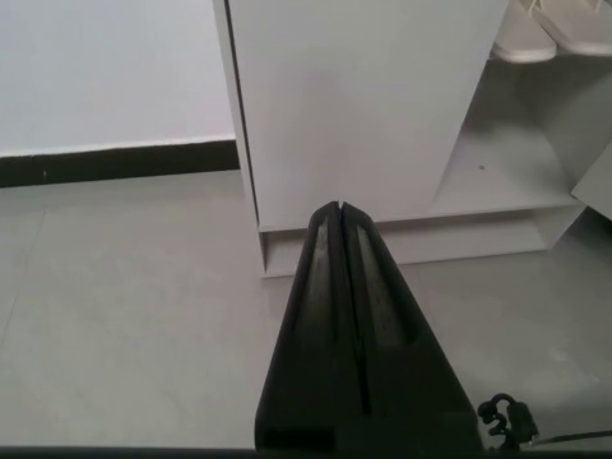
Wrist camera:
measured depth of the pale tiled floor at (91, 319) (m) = 0.59
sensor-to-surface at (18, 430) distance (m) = 0.50
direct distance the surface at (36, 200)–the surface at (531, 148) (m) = 0.80
